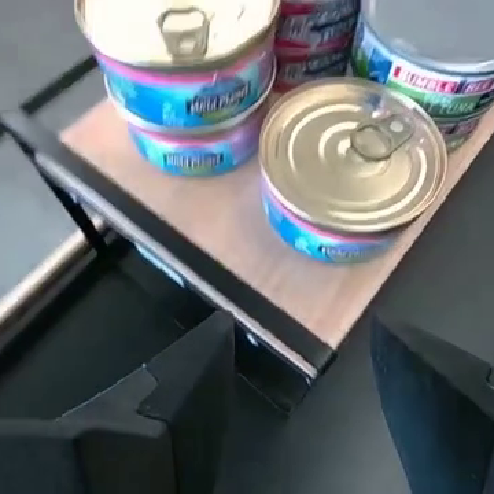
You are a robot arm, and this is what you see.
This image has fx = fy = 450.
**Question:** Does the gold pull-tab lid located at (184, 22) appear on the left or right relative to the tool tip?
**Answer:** Left.

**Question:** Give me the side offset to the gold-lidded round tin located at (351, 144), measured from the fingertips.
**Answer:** Right by 0.028 m.

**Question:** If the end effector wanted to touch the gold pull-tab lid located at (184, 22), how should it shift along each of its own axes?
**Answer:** Left by 0.043 m, up by 0.082 m and forward by 0.106 m.

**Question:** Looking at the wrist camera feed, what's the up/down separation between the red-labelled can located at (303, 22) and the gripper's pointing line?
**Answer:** Up by 0.088 m.

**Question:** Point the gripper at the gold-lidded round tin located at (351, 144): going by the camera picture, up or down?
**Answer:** Up.

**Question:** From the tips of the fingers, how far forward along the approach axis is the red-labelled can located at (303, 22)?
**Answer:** Around 0.158 m.

